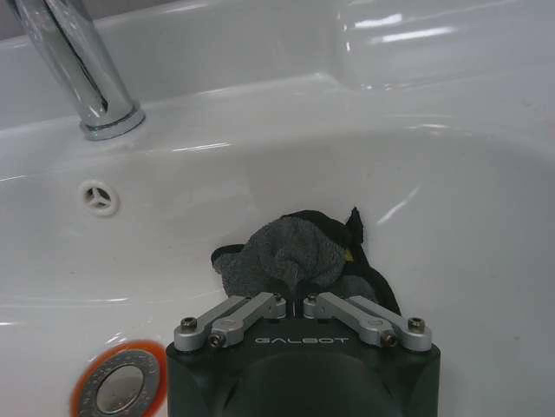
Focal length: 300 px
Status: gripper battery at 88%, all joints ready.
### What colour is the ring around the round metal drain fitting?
Orange

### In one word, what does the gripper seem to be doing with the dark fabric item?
Grasping

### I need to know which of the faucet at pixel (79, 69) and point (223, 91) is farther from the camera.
point (223, 91)

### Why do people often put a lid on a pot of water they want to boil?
A lid traps heat so that the water boils sooner.

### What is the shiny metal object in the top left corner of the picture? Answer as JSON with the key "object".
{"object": "faucet"}

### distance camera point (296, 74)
10.2 inches

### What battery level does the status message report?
The gripper battery is at 88%.

